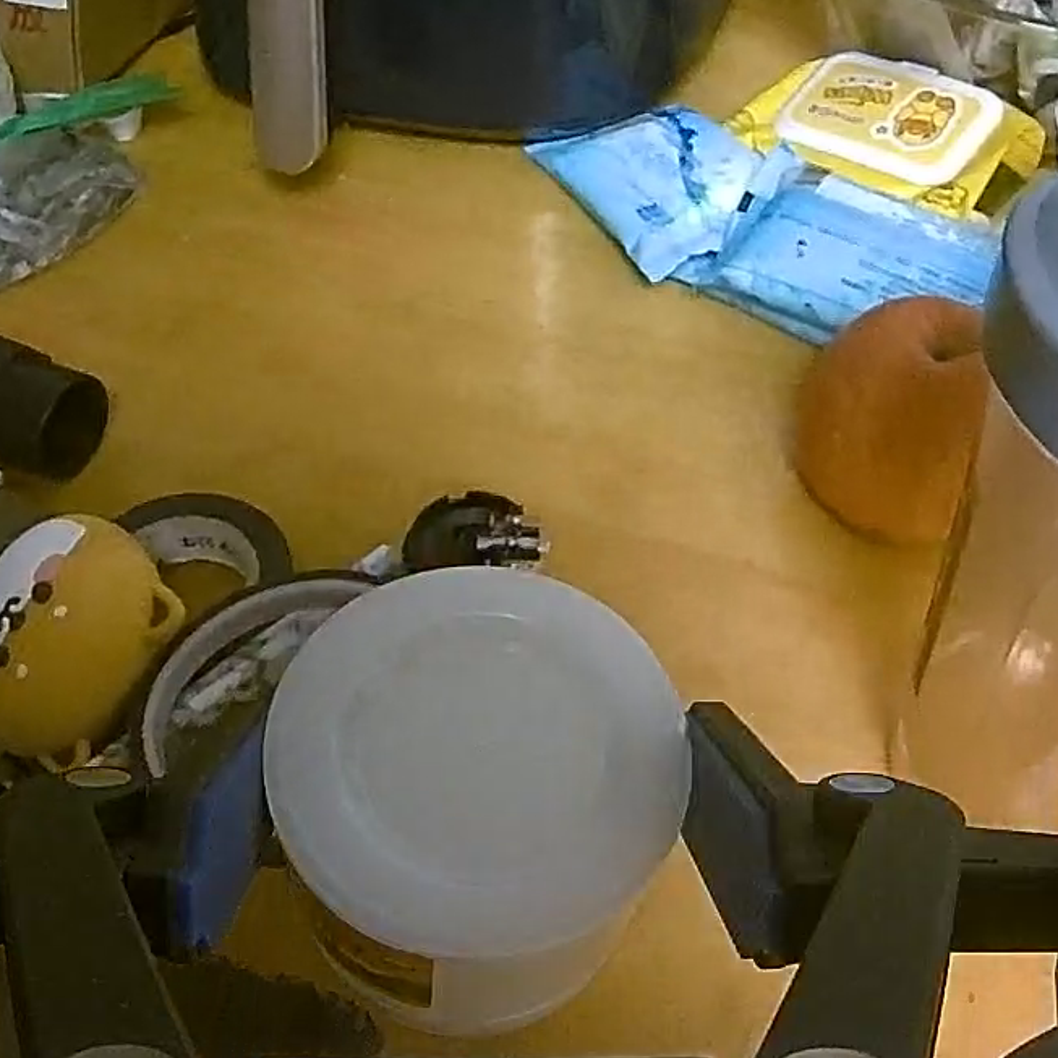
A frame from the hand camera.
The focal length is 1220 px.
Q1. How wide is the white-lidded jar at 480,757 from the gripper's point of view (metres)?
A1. 0.047m

